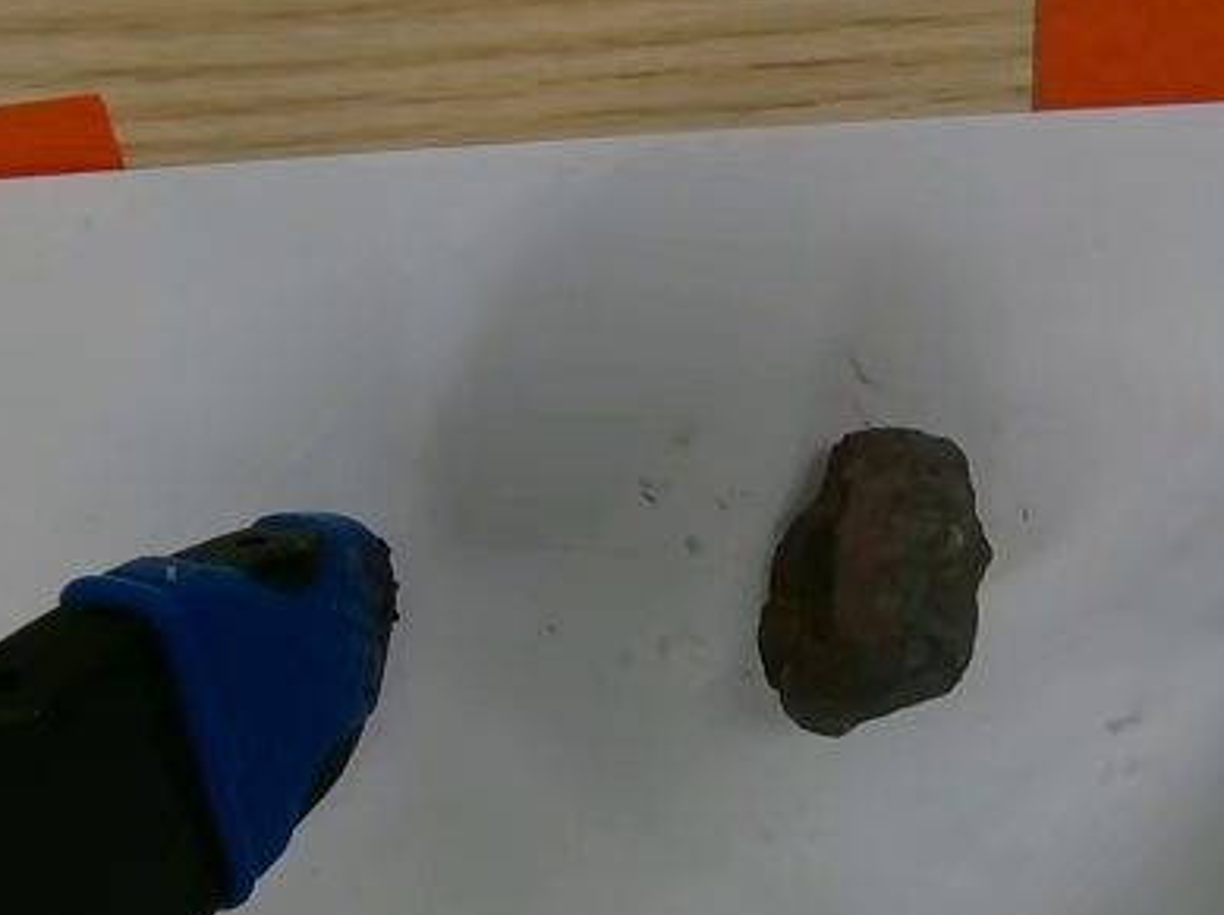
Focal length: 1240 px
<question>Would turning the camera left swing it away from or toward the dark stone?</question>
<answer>away from</answer>
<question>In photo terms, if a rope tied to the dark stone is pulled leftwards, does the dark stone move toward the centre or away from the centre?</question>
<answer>toward the centre</answer>
